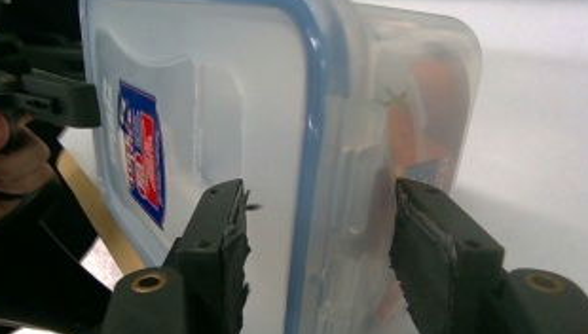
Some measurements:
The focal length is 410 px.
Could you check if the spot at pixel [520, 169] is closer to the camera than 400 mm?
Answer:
yes
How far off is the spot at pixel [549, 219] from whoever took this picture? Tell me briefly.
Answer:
About 153 mm.
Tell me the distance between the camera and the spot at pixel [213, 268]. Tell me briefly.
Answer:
Somewhere near 70 mm.
